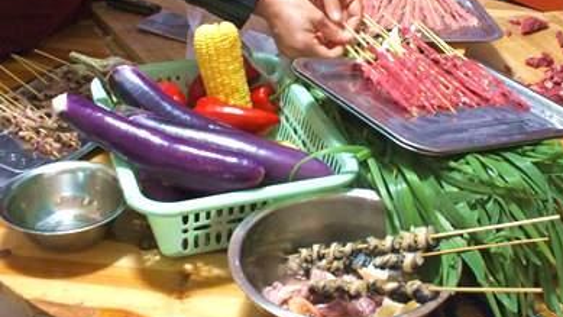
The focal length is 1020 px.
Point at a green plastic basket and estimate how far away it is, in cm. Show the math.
Location: (236, 204)
Opposite edges: (129, 204), (343, 138)
Size in pixels = sqrt((343 - 129)**2 + (204 - 138)**2) = 224 px
Physical size ~ 24.1 cm
Distance from the camera = focal length * physical size / size in pixels = 1020 * 24.1 / 224 = 109.7 cm
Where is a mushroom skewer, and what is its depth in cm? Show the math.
Location: (400, 241)
Opposite edges: (293, 258), (559, 217)
Size in pixels = sqrt((559 - 293)**2 + (258 - 217)**2) = 269 px
Physical size ~ 27.1 cm
Distance from the camera = focal length * physical size / size in pixels = 1020 * 27.1 / 269 = 102.8 cm
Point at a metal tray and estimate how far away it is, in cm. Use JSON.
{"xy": [443, 125], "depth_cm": 116.7}
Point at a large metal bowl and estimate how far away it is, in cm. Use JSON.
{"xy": [304, 230], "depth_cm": 110.4}
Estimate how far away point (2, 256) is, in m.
1.101
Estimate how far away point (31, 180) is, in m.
1.161
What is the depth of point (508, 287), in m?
1.054
